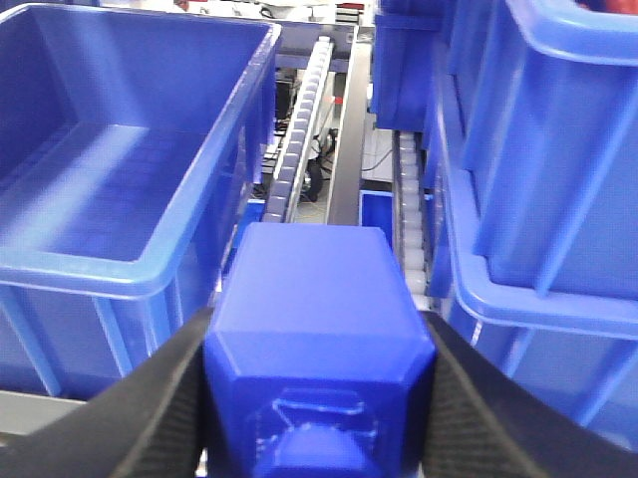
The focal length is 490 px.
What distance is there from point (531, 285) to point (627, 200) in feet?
0.245

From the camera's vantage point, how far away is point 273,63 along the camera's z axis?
0.632m

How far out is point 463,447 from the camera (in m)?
0.080

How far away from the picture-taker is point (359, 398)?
87 millimetres

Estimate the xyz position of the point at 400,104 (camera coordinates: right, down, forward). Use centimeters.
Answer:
(12.5, -18.5, 75.2)

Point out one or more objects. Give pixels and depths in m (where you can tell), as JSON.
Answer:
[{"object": "big empty bin", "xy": [130, 261]}, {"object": "steel rail", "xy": [350, 129], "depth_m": 0.758}, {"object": "bright blue block", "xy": [317, 320], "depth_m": 0.100}]

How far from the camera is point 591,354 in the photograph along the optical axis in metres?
0.316

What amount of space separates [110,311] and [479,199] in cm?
27.1

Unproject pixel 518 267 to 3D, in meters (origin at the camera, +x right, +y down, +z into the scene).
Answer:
(0.119, 0.025, 0.293)

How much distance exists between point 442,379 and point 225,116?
1.286 feet

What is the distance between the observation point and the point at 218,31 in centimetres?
65.3

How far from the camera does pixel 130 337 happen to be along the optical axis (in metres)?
0.342

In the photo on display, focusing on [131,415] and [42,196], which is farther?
[42,196]

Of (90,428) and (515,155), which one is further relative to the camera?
(515,155)

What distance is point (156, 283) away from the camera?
0.299m

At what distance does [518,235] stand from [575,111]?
0.255 feet

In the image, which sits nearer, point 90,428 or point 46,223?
point 90,428

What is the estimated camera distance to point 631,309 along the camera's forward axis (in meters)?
0.286
